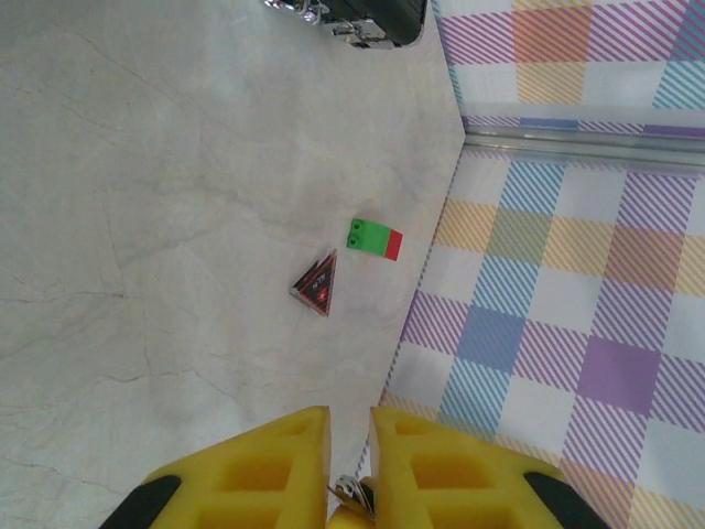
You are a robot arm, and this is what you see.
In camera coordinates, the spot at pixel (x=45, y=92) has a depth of 18.3 cm.
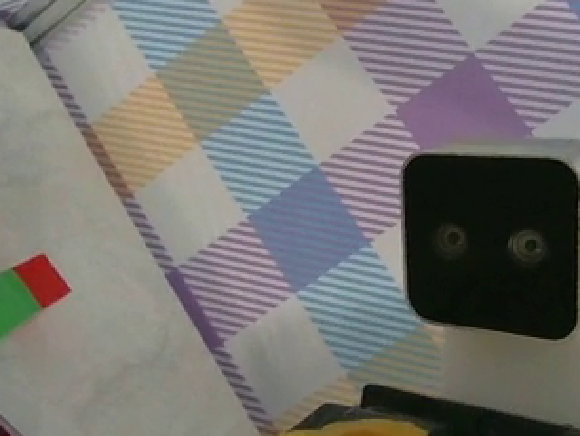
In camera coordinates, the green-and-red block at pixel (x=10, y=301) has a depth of 44.5 cm.
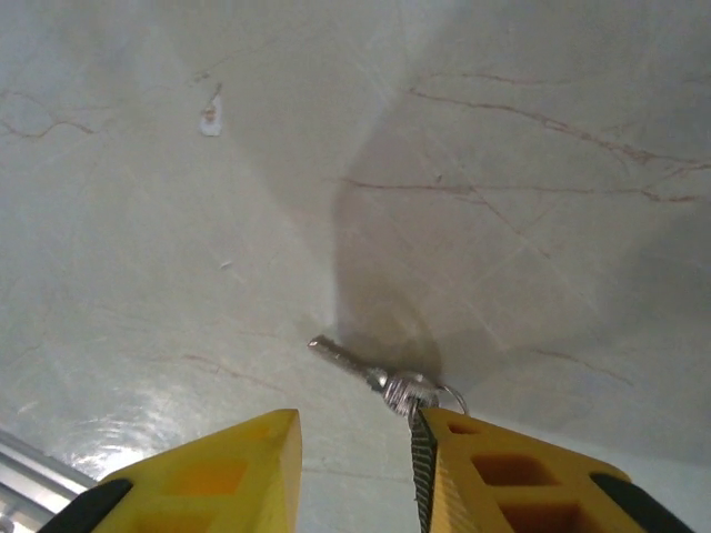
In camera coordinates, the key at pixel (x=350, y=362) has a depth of 10.7 cm.
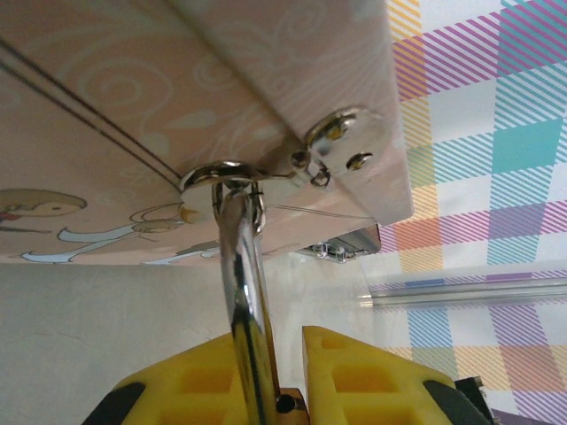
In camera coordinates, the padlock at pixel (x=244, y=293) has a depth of 5.7 cm.
